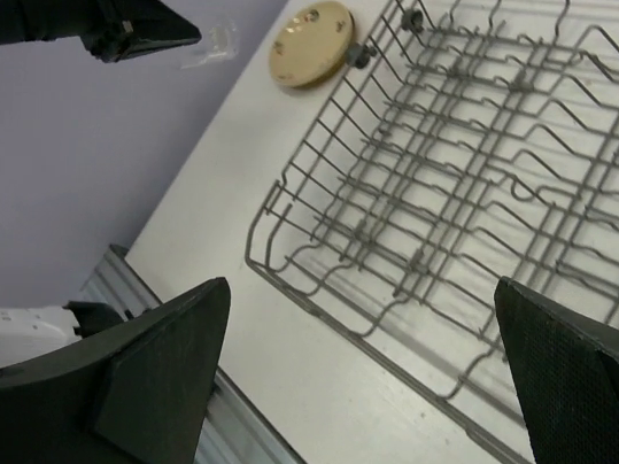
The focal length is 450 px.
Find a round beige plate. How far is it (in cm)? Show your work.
Location: (309, 49)
Endpoints: (276, 81), (347, 9)
Span in pixels = sqrt((347 - 276)^2 + (81 - 9)^2) = 101 px
Actual span: about 15.3 cm
Depth = focal length * actual span / span in pixels = 450 * 15.3 / 101 = 68.2 cm
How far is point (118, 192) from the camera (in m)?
0.77
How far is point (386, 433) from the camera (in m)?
0.44
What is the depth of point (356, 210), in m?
0.56
